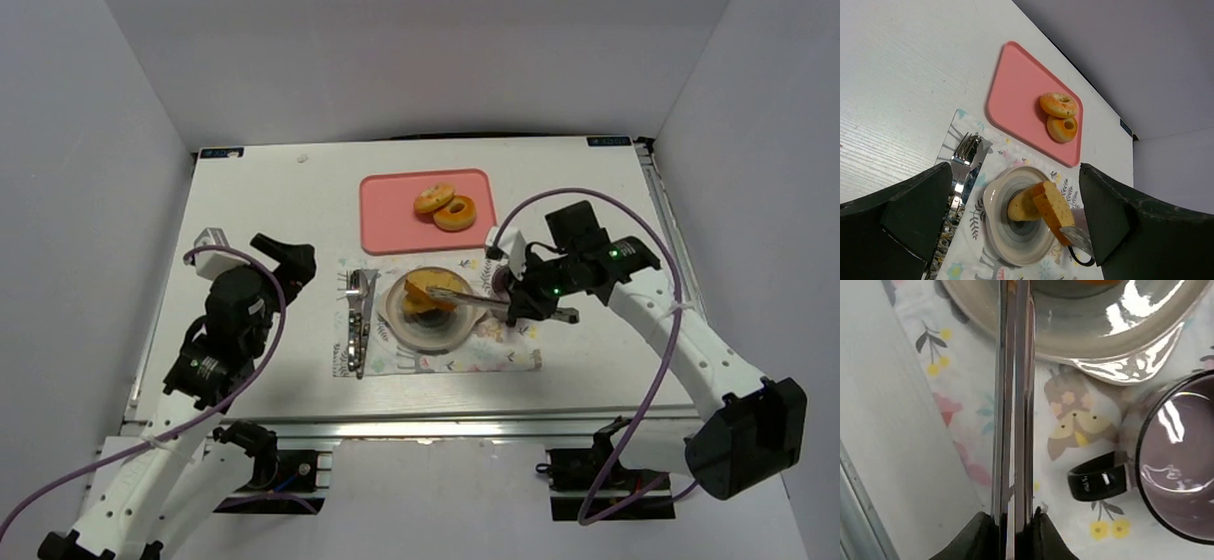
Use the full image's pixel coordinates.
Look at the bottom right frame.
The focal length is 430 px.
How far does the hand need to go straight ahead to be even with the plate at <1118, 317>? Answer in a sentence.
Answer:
In the pointing direction, the distance still to close between the jaws and the plate at <1118, 317> is 16.6 cm.
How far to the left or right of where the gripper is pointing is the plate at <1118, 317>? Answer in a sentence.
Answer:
Laterally, the plate at <1118, 317> lies away from the gripper tips by 6.0 cm right.
